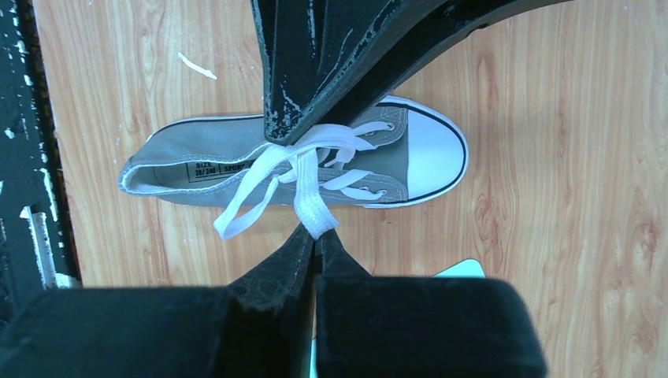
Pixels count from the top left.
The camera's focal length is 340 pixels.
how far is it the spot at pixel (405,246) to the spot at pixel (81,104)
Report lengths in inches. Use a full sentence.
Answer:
In the real scene, the spot at pixel (405,246) and the spot at pixel (81,104) are separated by 11.6 in, point to point.
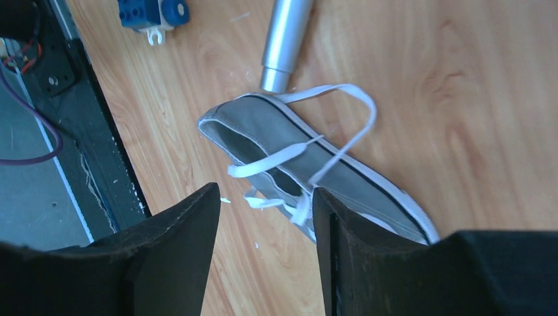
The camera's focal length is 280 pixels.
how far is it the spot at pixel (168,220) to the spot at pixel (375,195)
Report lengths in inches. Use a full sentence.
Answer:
In the real scene, the spot at pixel (168,220) and the spot at pixel (375,195) are separated by 7.3 in, point to point.
